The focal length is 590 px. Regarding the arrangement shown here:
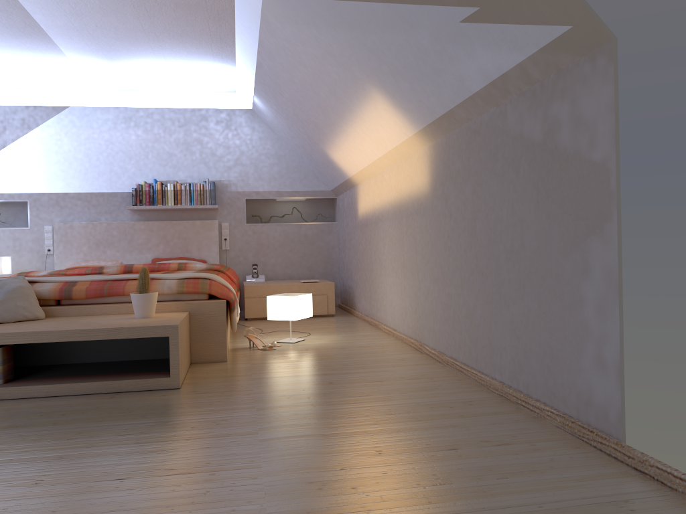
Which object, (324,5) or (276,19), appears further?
(276,19)

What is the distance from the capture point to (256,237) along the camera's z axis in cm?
651

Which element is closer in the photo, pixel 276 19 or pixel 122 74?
pixel 276 19

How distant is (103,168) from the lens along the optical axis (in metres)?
6.23

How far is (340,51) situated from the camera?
338 cm

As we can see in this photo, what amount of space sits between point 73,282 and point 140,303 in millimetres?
679

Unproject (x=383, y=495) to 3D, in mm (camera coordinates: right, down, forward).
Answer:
(105, 619, 1540)

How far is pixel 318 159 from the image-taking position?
19.4ft

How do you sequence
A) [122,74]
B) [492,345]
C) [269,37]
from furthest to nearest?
[122,74]
[269,37]
[492,345]

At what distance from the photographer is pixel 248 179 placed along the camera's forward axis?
649 centimetres

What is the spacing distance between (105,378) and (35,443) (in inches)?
31.0

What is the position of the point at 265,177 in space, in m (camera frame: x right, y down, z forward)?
(-0.85, -0.87, 6.52)

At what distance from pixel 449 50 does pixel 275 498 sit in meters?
1.87

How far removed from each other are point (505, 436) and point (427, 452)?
1.02ft

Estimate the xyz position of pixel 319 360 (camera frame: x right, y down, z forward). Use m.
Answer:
(-0.14, 0.60, 3.46)

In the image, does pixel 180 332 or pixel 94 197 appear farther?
pixel 94 197

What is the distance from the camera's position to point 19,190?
20.0 feet

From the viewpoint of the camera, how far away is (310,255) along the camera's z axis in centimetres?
662

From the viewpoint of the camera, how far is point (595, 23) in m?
1.75

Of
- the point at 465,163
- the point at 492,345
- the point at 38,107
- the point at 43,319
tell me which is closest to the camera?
the point at 492,345

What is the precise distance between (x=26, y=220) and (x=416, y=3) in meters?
5.47

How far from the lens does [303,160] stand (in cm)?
650

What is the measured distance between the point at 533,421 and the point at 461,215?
1159 millimetres
